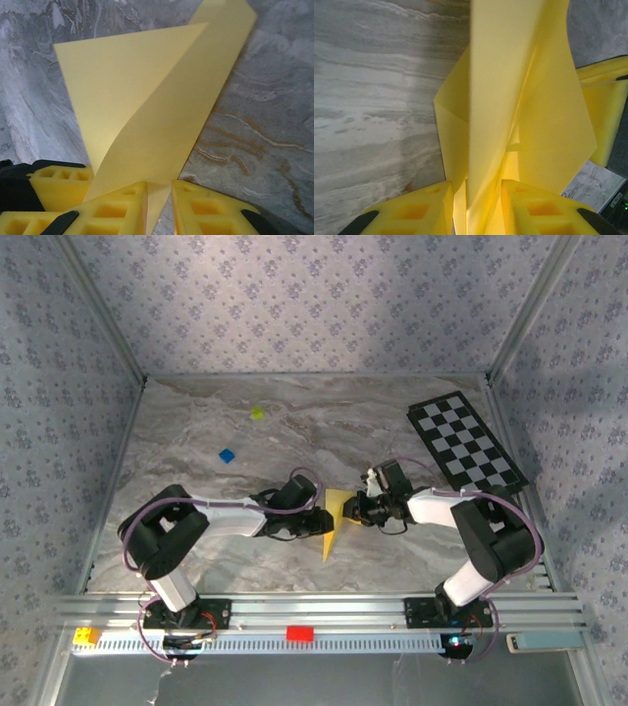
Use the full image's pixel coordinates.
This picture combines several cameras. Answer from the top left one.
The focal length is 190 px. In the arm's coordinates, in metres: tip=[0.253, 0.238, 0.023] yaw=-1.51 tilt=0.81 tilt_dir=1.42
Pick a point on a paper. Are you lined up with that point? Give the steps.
Paper: at (148, 98)
Spot straight below the gripper: (165, 186)
Error right in the image ≈ -0.008 m
Error up in the image ≈ 0.045 m
Image right, in the arm's axes = (cos(yaw), sin(yaw)) = (cos(-1.51), sin(-1.51)) = (0.061, -0.998)
Image up, in the arm's axes = (-sin(yaw), cos(yaw)) = (0.998, 0.061)
Move = error right * image right + error up * image up = -0.008 * (0.061, -0.998) + 0.045 * (0.998, 0.061) = (0.044, 0.011) m
New position = tip + move = (0.253, 0.238) + (0.044, 0.011) = (0.297, 0.249) m
Length of the move = sqrt(0.044^2 + 0.011^2) = 0.045 m
Lined up (within 0.02 m)? 0.045 >= 0.02, so no
